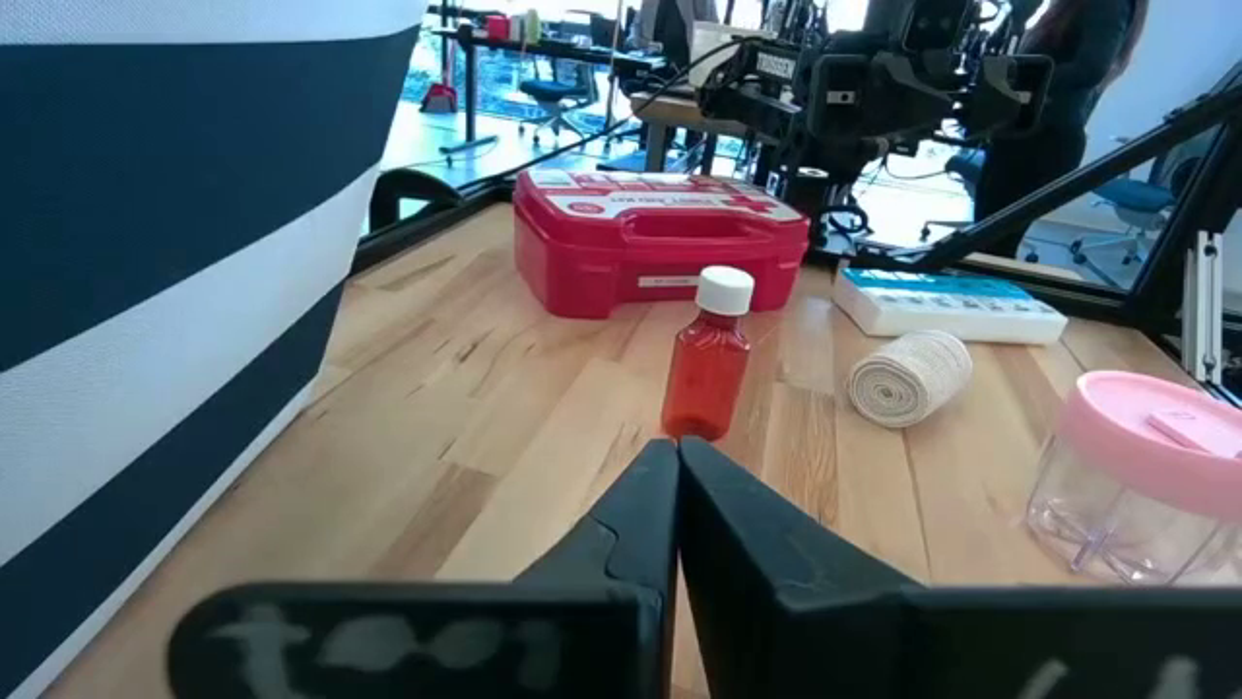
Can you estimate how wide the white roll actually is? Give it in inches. 2.0 inches
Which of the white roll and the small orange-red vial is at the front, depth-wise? the small orange-red vial
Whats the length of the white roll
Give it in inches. 3.5 inches
